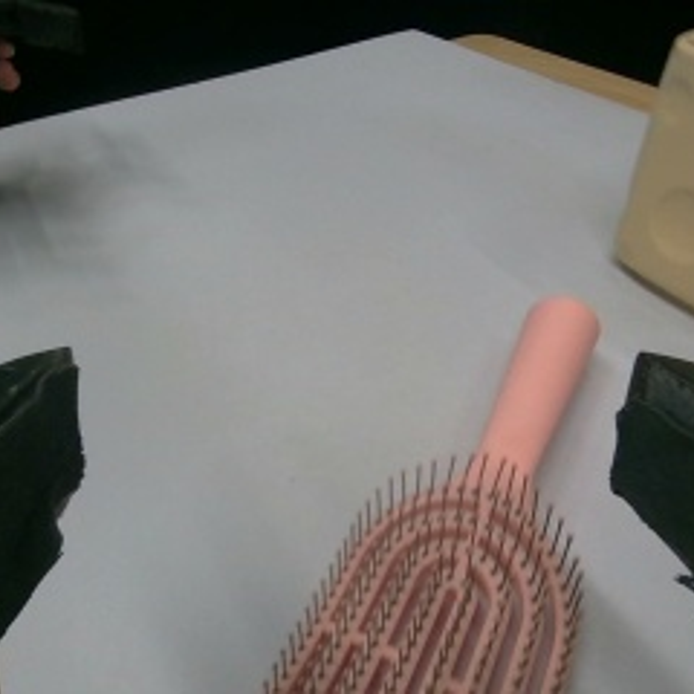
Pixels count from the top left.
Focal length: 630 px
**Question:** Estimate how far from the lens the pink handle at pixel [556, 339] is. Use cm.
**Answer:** 24.9

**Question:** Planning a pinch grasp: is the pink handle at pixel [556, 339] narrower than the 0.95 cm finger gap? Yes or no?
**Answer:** No

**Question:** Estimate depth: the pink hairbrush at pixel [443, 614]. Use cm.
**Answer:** 18.9

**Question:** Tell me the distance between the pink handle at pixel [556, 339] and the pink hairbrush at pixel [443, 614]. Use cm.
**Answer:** 11.9

